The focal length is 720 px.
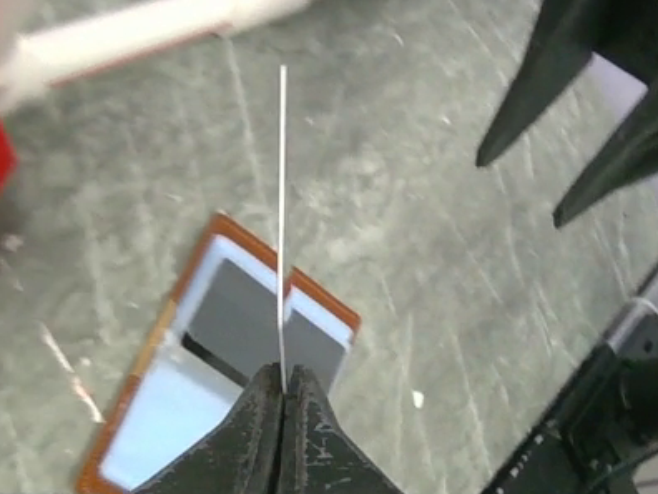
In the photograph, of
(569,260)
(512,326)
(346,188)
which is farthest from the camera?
(569,260)

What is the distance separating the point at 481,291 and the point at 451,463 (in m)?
0.13

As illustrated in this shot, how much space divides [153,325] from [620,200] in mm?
500

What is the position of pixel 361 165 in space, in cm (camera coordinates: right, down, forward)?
(2.1, -5.2, 46.7)

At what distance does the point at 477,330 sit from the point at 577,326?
122 mm

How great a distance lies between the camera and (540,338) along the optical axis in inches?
20.78

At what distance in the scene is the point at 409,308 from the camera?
451 millimetres

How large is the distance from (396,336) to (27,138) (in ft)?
0.76

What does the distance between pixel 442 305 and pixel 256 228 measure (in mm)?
144

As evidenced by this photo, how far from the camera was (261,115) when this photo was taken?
42.6cm

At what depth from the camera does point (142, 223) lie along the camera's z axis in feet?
1.16

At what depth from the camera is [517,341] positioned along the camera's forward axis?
510 millimetres

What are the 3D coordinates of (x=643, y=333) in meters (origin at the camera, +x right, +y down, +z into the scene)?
(0.270, 0.075, 0.613)

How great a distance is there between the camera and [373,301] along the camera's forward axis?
43.3cm

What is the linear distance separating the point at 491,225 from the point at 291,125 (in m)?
0.18

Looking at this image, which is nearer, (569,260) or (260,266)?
(260,266)

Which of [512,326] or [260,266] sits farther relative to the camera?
[512,326]

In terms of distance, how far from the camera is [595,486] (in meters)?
0.50

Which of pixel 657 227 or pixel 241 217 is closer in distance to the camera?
pixel 241 217

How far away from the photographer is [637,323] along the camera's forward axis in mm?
615

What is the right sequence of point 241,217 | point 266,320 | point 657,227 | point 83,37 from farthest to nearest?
point 657,227
point 241,217
point 266,320
point 83,37

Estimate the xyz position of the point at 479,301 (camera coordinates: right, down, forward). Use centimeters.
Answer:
(10.4, 3.9, 49.7)

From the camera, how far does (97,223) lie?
0.34m
